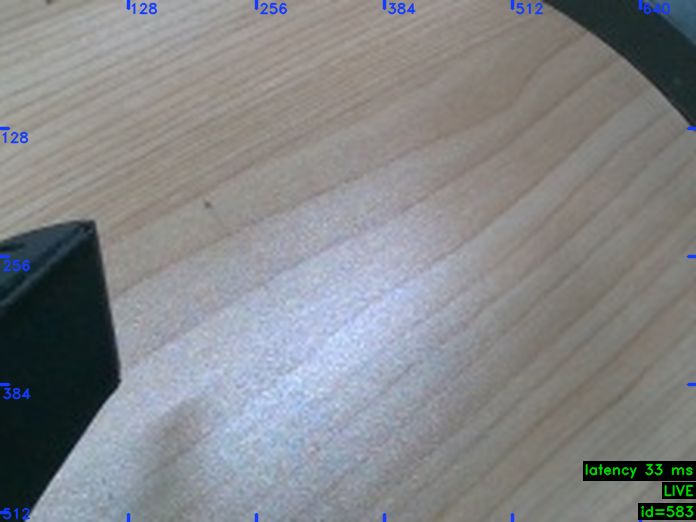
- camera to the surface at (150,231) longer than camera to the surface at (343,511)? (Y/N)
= Y
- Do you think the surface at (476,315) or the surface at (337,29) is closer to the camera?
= surface at (476,315)
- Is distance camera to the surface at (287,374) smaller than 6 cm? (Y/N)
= N
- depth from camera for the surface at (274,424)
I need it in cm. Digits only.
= 12.5
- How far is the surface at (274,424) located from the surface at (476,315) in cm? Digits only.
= 4.6
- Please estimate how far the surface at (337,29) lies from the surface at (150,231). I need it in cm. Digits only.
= 7.0
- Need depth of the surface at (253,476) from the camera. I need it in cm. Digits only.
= 12.1
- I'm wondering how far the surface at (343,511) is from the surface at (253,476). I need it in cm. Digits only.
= 1.7
